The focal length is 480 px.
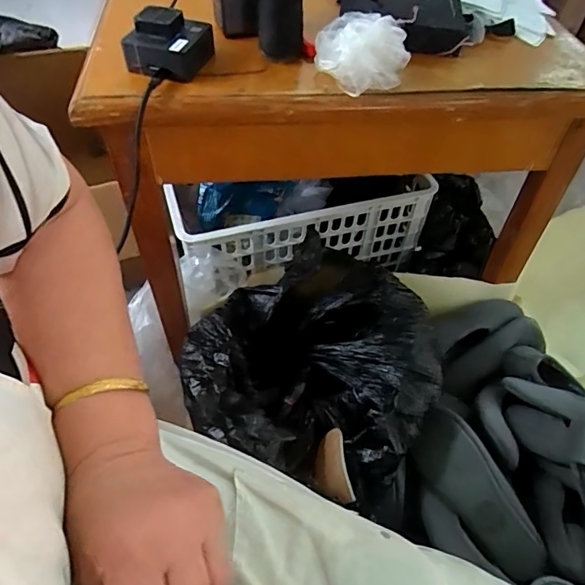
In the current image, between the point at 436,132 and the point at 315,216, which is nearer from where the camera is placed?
the point at 436,132

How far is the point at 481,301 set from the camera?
0.841 meters

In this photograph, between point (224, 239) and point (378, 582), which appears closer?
point (378, 582)

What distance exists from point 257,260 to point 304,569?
0.638 m

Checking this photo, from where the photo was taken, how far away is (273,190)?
0.890 metres

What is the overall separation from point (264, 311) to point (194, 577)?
0.567 meters

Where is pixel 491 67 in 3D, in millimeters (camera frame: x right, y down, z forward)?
(239, -271, 558)

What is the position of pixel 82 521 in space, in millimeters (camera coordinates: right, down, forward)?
(-114, 125, 275)

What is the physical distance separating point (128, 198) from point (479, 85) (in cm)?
43.4

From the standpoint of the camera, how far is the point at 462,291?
2.767 feet

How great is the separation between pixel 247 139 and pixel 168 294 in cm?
29.9

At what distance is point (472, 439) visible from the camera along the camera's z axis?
663 mm

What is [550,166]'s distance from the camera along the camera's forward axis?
2.058 feet

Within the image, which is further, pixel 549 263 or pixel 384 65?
pixel 549 263

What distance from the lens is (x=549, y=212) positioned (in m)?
0.693

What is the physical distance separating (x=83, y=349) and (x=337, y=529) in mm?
221

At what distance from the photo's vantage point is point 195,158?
56.1 centimetres

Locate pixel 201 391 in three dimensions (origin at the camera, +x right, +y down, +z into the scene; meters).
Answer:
(-0.115, 0.126, 0.626)

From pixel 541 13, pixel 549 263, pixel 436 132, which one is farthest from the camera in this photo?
pixel 549 263

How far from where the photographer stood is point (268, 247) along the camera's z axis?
885mm

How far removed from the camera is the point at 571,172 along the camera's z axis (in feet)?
2.085

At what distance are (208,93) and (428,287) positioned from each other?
0.526 m

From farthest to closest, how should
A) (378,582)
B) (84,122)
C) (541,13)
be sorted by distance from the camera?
(541,13)
(84,122)
(378,582)
